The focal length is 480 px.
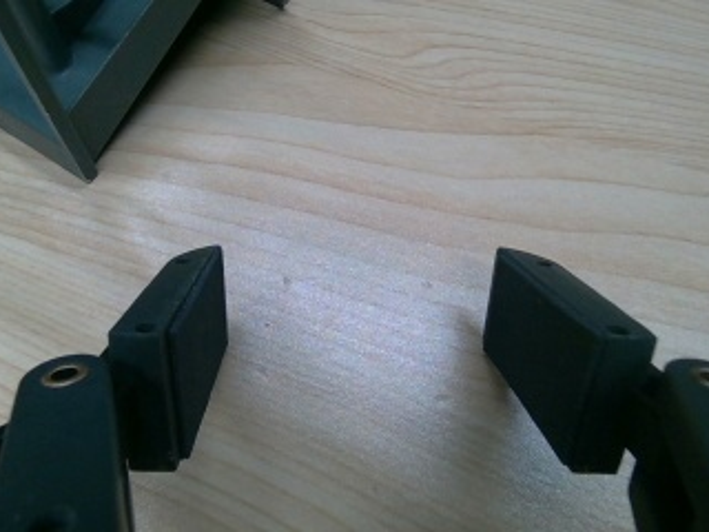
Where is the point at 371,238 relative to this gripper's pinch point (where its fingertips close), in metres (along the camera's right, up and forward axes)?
(0.004, 0.013, 0.007)

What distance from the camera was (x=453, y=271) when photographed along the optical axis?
0.384 feet

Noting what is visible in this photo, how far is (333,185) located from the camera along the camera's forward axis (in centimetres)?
12.7

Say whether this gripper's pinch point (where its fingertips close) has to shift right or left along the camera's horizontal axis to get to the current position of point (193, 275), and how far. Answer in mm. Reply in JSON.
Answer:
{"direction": "left", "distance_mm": 27}

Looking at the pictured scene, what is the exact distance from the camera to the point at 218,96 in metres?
0.14

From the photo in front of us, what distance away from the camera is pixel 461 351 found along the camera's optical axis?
10.7cm

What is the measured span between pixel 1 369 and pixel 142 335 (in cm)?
6.1

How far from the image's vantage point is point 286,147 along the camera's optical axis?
0.435 feet

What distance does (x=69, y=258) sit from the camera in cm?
11.1

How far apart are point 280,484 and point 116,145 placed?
0.325 feet

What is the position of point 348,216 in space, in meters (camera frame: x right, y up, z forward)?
(-0.002, 0.013, 0.123)

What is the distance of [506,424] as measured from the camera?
10.0 cm

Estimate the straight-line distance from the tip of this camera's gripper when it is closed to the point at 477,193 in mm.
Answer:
44

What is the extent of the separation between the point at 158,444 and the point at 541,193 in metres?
0.11

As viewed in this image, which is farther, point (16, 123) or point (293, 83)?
point (293, 83)

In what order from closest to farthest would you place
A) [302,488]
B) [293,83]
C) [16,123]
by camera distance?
1. [302,488]
2. [16,123]
3. [293,83]

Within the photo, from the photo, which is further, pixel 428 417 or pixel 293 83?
pixel 293 83

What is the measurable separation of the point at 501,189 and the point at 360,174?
0.123ft

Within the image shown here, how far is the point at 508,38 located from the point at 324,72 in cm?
6.3

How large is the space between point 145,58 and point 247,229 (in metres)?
0.06

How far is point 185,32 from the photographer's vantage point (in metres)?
0.15

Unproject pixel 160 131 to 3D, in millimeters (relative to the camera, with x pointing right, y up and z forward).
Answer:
(-55, 38, 132)

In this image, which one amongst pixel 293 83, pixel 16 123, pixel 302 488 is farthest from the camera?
pixel 293 83

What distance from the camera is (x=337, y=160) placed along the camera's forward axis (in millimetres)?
132

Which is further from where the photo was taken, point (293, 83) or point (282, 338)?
point (293, 83)

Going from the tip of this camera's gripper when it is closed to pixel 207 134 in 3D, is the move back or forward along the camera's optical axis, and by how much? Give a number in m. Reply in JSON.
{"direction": "forward", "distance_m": 0.020}

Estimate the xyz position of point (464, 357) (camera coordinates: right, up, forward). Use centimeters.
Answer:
(2.4, -2.0, 10.7)
